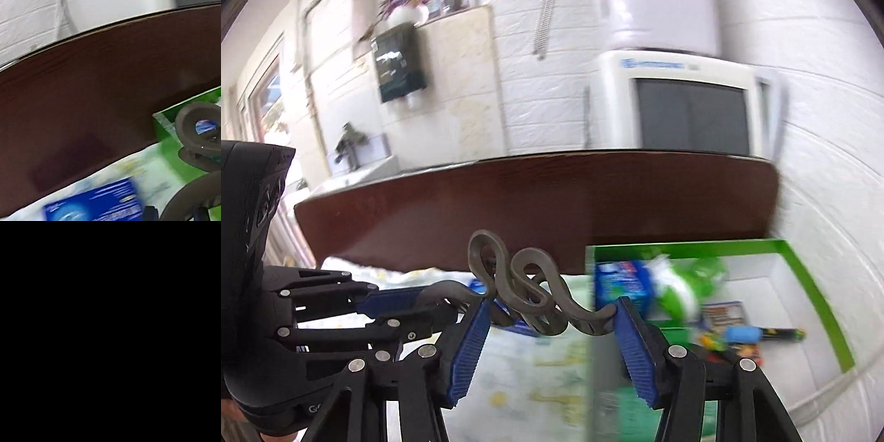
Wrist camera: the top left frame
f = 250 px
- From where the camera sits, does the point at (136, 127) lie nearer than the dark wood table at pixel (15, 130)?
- No.
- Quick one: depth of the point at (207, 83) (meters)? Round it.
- About 0.30 meters.
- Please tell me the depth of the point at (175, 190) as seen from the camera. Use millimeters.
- Close to 265 millimeters.
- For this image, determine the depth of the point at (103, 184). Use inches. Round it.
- Estimated at 11 inches.
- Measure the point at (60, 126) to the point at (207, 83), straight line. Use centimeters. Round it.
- Somewhere around 18 centimeters.
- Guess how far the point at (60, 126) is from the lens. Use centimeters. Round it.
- That's 24 centimeters.
